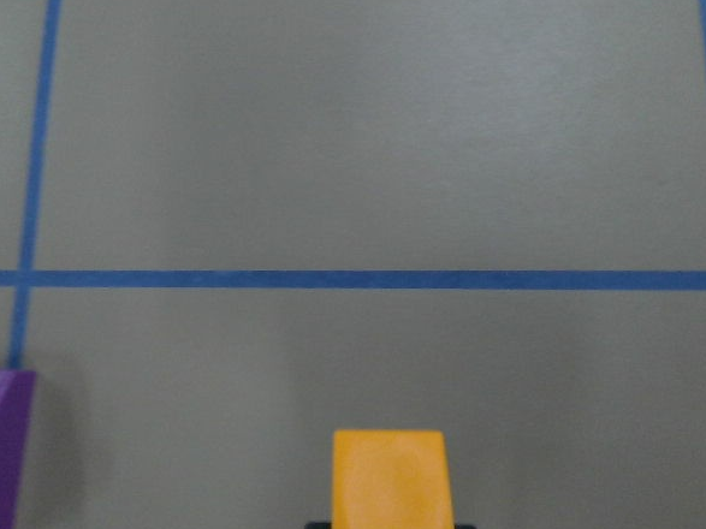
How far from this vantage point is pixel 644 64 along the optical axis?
305 mm

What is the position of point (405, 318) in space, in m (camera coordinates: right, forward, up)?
(0.028, 0.297, -0.028)

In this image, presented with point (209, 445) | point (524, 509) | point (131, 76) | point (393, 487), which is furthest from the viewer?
point (131, 76)

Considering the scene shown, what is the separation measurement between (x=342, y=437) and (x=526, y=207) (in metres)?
0.188

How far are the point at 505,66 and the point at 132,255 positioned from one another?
24.0 cm

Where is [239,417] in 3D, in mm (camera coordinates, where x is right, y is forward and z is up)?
(-61, 299, -82)

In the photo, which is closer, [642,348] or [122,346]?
[642,348]

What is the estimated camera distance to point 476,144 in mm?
309

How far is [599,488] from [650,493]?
23mm

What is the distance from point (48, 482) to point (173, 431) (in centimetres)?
7.7

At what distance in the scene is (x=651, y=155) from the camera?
29.6 centimetres

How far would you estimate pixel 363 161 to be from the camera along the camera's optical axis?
31.5 cm

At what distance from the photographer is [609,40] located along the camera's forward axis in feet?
1.017

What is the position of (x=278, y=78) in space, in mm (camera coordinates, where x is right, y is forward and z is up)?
(-45, 330, 111)

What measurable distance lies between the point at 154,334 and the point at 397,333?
0.449ft

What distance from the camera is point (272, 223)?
315 millimetres

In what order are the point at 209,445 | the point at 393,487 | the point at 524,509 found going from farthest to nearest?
the point at 209,445
the point at 524,509
the point at 393,487

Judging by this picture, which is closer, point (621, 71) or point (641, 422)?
point (641, 422)

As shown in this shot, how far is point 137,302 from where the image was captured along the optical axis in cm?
31.8

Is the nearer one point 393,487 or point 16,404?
point 393,487

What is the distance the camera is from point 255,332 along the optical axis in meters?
0.306

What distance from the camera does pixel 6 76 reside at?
35.4cm

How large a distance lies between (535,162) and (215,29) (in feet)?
0.686
